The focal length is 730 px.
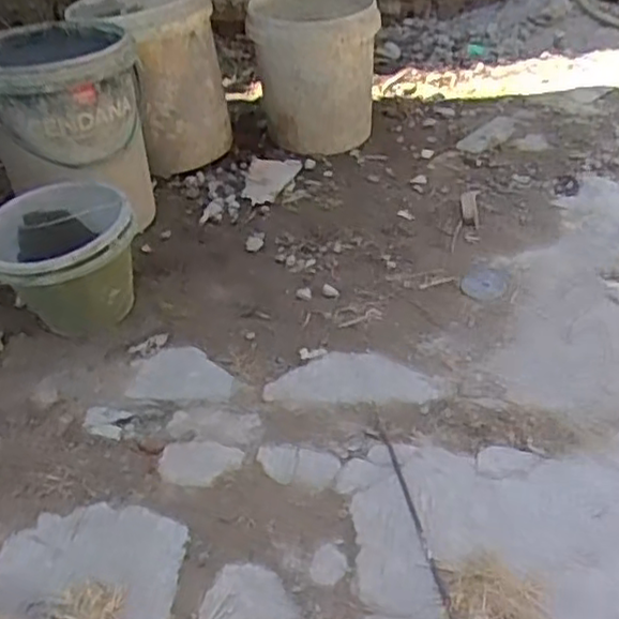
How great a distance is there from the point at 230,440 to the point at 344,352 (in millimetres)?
248

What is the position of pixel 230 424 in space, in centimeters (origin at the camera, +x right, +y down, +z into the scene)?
(-11.2, 16.4, 105.2)

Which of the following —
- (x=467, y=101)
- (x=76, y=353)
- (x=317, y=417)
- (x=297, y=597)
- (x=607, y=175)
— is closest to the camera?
(x=297, y=597)

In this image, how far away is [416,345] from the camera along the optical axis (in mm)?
1181

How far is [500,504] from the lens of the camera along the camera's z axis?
909mm

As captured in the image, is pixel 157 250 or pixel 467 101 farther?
pixel 467 101

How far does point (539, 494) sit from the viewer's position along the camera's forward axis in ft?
3.015

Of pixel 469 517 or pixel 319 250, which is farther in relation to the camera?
pixel 319 250

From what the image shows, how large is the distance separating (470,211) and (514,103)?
51.9 centimetres

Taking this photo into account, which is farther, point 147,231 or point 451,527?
point 147,231

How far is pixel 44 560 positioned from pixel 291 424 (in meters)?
0.364

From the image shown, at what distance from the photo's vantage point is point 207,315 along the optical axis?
4.146ft

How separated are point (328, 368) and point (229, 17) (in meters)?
1.380

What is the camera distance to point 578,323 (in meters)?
1.196

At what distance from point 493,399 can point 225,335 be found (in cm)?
44.5

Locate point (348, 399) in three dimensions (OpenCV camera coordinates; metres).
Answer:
(0.058, 0.135, 1.089)

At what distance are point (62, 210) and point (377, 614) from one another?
0.831 metres

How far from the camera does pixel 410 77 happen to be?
6.389 feet

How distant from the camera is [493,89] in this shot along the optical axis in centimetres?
191.9

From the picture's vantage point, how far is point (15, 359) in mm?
1193

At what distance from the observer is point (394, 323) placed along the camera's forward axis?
1.223m

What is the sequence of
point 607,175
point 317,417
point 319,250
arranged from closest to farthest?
point 317,417
point 319,250
point 607,175

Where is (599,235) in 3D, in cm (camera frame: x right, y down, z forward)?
(55.5, -14.3, 138.7)
